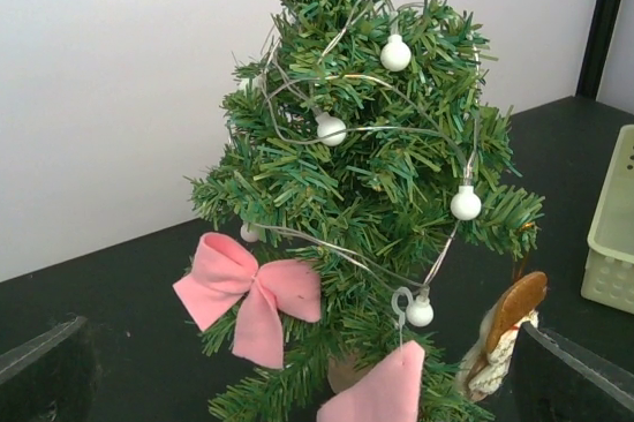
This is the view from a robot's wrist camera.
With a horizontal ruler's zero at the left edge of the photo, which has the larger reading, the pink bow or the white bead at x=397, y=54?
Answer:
The white bead
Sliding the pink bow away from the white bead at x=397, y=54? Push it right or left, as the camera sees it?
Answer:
Left
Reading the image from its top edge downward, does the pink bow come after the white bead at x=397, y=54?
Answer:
Yes
